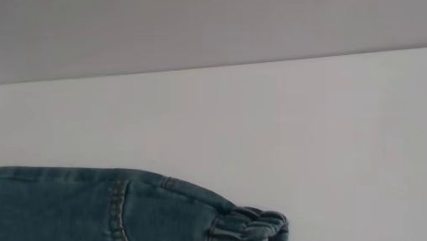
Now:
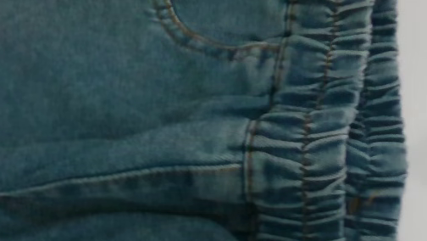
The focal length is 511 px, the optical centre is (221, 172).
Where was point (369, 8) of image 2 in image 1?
out of view
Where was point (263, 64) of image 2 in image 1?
out of view
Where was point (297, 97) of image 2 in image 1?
out of view
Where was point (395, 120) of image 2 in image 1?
out of view
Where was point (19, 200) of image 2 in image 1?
out of view
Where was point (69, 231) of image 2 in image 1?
out of view
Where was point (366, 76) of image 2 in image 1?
out of view
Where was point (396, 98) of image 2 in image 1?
out of view
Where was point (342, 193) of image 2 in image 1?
out of view
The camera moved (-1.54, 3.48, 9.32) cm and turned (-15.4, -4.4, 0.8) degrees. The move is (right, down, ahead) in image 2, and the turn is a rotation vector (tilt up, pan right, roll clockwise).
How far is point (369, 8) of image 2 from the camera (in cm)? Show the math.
In image 1: out of view, so can't triangulate
Depth ≈ 24.8 cm
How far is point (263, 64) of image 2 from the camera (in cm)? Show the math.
In image 1: out of view, so can't triangulate
Depth ≈ 26.5 cm
